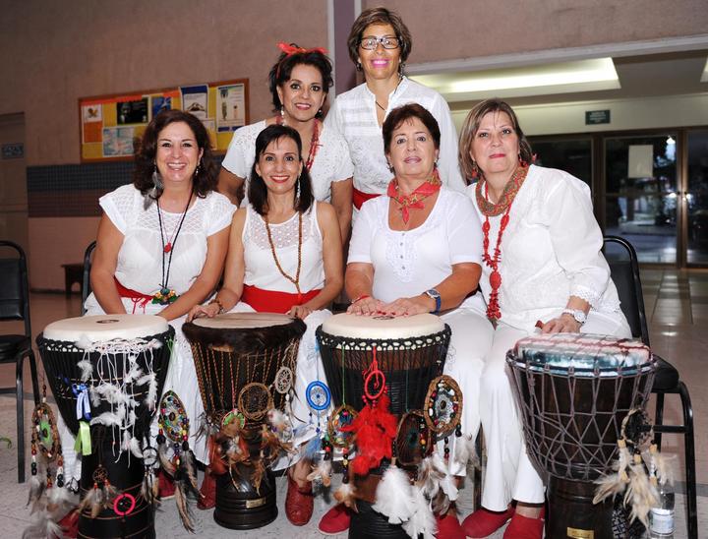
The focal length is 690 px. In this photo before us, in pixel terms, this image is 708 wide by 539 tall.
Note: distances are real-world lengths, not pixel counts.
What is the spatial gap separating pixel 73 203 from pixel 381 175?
7410 millimetres

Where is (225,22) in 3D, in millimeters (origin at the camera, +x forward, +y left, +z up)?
(8211, 1525, 2938)

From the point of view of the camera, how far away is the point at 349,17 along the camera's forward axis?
23.7ft

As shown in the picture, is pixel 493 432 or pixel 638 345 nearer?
pixel 638 345

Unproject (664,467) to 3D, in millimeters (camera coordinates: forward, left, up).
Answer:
(1894, -850, -543)

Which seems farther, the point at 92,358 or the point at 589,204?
the point at 589,204

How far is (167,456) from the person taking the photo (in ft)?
8.07

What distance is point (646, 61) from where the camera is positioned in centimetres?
891

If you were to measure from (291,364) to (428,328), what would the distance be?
0.58 m

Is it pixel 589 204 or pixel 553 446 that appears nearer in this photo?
pixel 553 446

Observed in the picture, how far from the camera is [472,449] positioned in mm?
2361

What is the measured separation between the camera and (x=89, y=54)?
9.24 m

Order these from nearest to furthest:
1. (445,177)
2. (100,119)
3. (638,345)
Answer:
(638,345) < (445,177) < (100,119)

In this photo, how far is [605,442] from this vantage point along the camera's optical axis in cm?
194

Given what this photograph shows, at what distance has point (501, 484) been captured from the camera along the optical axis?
229 centimetres

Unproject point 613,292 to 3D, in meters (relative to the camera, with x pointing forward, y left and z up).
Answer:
(2.63, -0.99, -0.09)

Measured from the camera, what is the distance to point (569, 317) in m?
2.39

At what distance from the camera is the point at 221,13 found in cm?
823

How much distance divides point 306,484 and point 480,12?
5.48 metres

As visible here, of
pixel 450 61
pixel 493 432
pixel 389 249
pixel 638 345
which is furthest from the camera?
pixel 450 61

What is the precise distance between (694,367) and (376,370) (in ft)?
11.1

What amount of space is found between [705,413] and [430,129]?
2212mm

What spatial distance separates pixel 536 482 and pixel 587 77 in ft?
32.6
